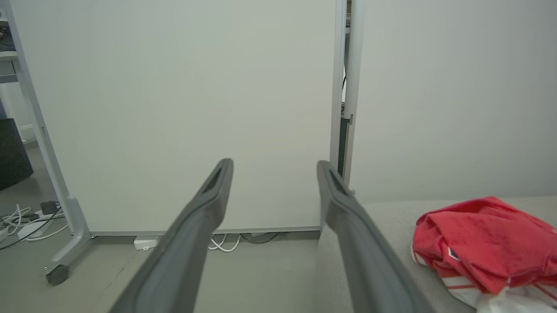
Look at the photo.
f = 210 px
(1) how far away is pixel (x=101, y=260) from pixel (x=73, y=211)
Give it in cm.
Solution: 21.8 cm
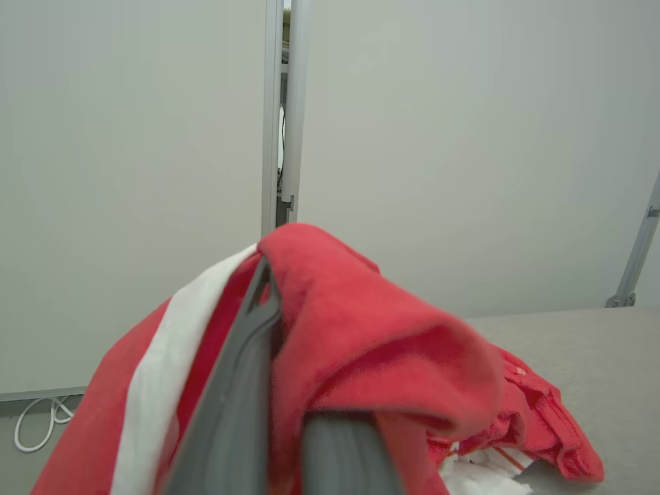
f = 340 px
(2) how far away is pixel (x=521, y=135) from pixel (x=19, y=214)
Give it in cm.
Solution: 106.2 cm
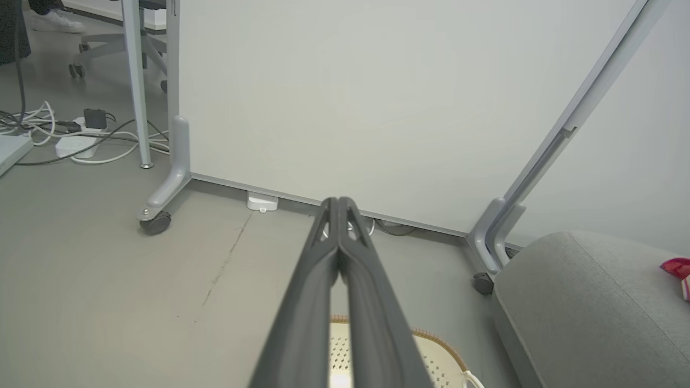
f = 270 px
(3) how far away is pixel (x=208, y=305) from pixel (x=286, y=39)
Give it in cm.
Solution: 61.4 cm
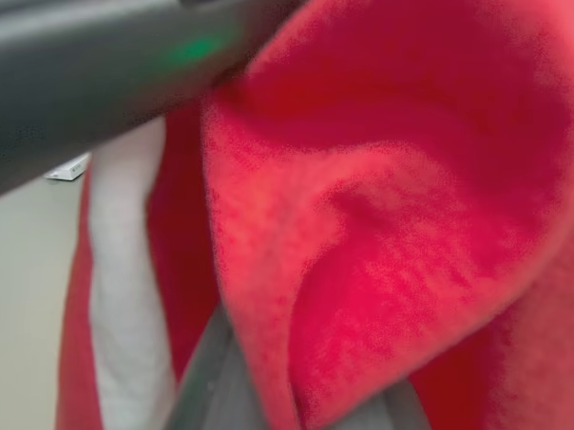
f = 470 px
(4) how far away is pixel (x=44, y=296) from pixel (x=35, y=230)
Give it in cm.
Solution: 23.5 cm
